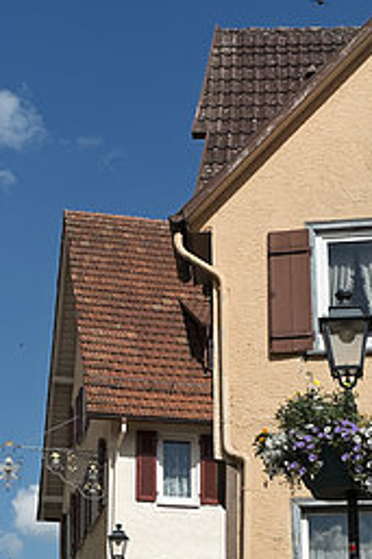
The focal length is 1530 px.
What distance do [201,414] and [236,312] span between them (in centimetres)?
1454

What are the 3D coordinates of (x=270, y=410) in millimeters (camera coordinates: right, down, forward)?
(893, 1376, 16164)

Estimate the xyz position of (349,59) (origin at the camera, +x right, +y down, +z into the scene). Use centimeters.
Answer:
(181, -244, 1728)

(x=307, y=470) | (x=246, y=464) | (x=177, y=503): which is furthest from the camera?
(x=177, y=503)

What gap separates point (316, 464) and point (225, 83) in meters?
8.23

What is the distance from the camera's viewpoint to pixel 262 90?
63.3 ft

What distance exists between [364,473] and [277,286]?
15.0ft

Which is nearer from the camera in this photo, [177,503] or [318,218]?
[318,218]

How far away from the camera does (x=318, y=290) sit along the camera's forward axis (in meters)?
16.5

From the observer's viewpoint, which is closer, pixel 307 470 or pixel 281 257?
pixel 307 470

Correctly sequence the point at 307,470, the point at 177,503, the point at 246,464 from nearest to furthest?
the point at 307,470 < the point at 246,464 < the point at 177,503

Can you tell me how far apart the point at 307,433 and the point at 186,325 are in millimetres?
20588

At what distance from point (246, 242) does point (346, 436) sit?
196 inches

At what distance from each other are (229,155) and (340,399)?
5.90m

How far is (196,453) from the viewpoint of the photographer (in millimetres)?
31487

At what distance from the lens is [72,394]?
1509 inches

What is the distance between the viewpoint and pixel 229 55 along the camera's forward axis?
20.1 m

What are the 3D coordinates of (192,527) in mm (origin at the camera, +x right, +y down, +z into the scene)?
(136, 5046, 31053)

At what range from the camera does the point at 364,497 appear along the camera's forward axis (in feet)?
41.2

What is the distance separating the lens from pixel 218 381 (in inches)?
647

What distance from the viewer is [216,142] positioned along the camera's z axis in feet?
60.4

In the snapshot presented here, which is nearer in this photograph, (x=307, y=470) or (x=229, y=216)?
(x=307, y=470)

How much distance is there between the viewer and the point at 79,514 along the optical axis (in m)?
36.3
